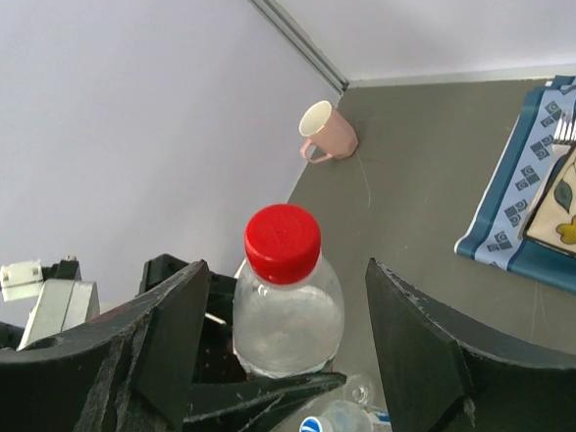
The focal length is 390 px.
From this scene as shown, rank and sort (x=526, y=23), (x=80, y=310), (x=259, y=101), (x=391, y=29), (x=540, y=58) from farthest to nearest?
(x=259, y=101), (x=391, y=29), (x=540, y=58), (x=526, y=23), (x=80, y=310)

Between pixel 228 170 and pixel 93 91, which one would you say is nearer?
pixel 93 91

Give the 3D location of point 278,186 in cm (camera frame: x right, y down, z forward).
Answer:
(-2.4, -7.4, 95.1)

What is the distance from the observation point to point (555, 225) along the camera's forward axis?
0.471 m

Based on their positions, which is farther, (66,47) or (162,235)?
(162,235)

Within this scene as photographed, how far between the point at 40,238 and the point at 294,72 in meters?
0.632

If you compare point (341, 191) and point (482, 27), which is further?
point (341, 191)

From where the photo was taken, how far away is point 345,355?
2.024 ft

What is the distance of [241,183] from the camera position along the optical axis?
0.892 meters

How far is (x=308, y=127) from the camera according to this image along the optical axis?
0.787m

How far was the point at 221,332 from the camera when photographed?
286 mm

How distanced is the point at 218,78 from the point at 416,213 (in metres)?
0.489

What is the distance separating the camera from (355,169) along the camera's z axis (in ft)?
2.598

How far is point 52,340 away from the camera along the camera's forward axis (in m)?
0.076

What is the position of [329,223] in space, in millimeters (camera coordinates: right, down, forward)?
(83, 15, 775)

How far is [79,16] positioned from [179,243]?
1.489ft

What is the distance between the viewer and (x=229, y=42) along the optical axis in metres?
0.803

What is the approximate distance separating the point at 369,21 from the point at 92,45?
1.654ft

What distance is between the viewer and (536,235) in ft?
1.566

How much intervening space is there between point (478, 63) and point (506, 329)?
470mm

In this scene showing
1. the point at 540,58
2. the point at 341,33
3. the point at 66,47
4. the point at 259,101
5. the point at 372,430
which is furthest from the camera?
the point at 259,101

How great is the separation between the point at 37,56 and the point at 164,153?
25.6 cm

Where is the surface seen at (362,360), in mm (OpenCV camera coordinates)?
(116, 225, 594)
